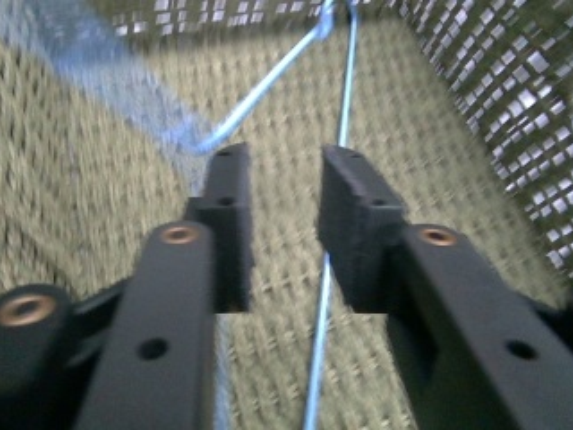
which farther the point at (x=221, y=239) or the basket floor at (x=18, y=206):
the basket floor at (x=18, y=206)
Distance (the point at (x=156, y=54), the basket floor at (x=18, y=206)):
15.4 cm
the point at (x=278, y=29) depth:
27.9 cm
the point at (x=31, y=203) distance from lens:
15.4 cm
range the point at (x=95, y=267) to the point at (x=31, y=203):
5.1 cm
distance camera to the point at (x=95, y=267):
19.3 cm
the point at (x=554, y=104) range from camera:
20.6 cm
